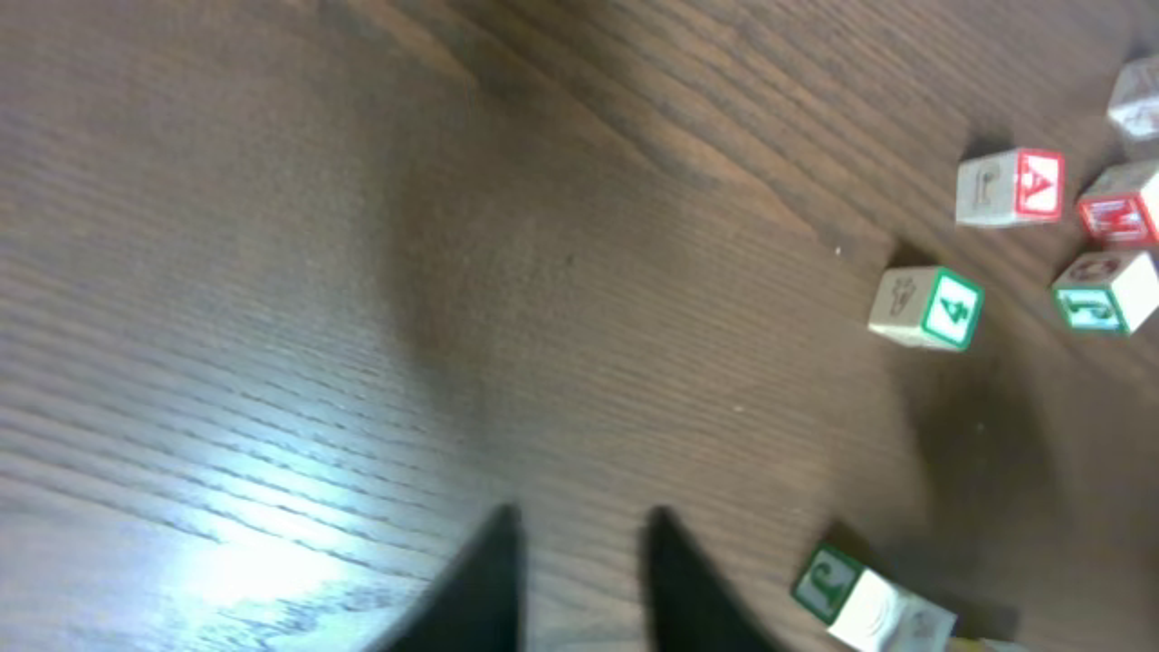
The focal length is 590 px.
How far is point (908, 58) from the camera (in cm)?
28.0
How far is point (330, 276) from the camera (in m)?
0.207
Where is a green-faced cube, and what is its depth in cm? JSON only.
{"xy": [928, 306], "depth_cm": 25.0}
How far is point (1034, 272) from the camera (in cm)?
31.3
